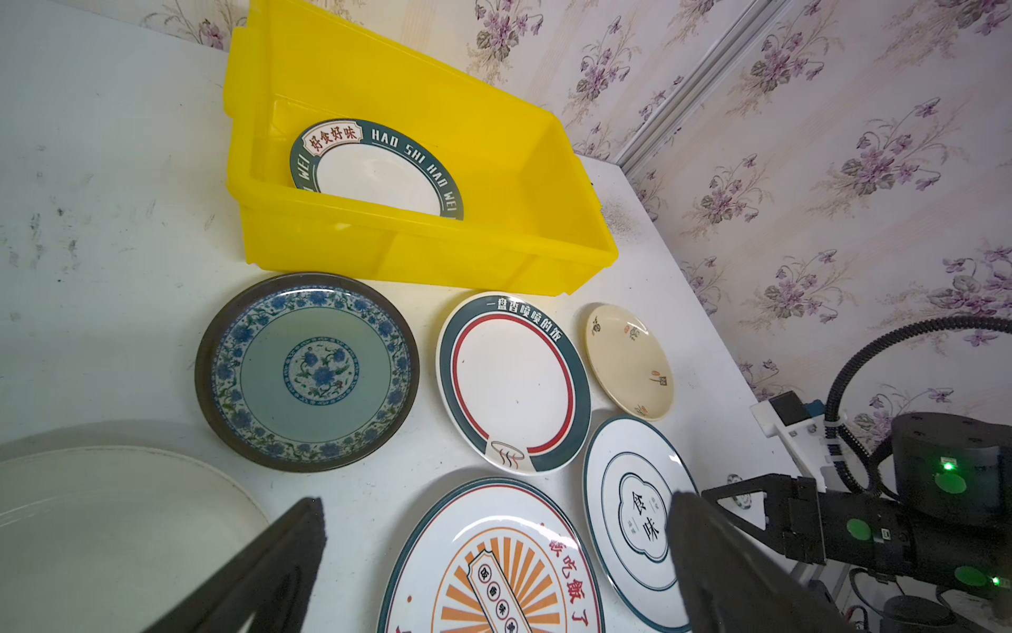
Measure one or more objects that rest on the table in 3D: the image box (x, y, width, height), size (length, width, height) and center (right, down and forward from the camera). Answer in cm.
- blue floral plate: [195, 273, 224, 199]; [14.6, 14.1, 1.8]; [-14.5, 3.6, 27.4] cm

